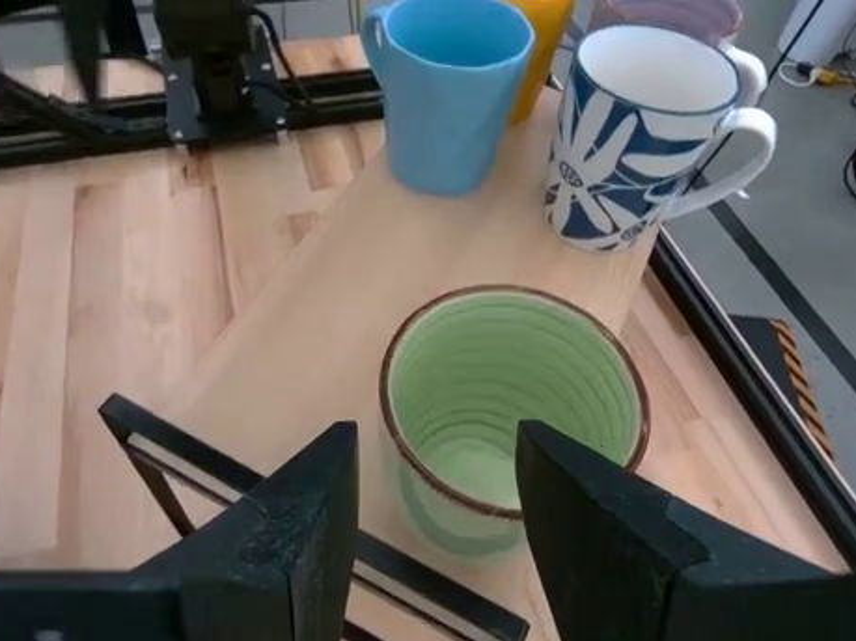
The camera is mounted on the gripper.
Copying the photo's arrangement of the green mug seen at (500,356) and the white blue-patterned mug seen at (659,90) onto a shelf, which side would the white blue-patterned mug seen at (659,90) occupy, right or left?
Answer: Right
Would a left-to-right scan of this photo reach the green mug seen at (500,356) before the white blue-patterned mug seen at (659,90)?
Answer: Yes
If the robot must leave behind whichever item appears nearer the top of the photo, which of the green mug seen at (500,356) or the white blue-patterned mug seen at (659,90) does it take?
Answer: The green mug
